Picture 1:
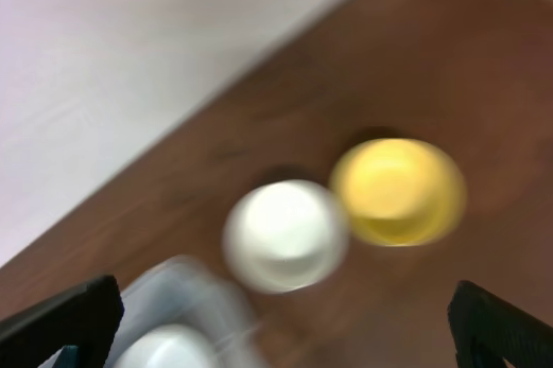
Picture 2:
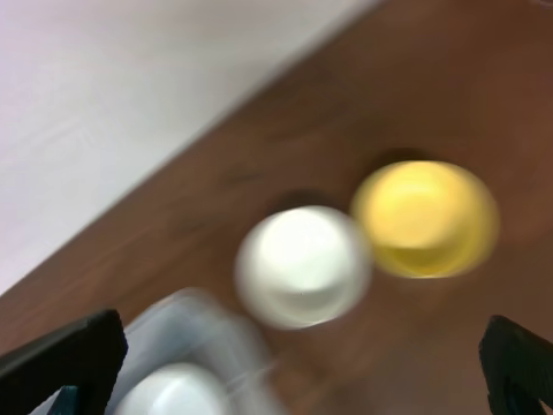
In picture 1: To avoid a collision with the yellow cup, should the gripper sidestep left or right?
left
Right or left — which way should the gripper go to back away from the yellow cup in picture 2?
left
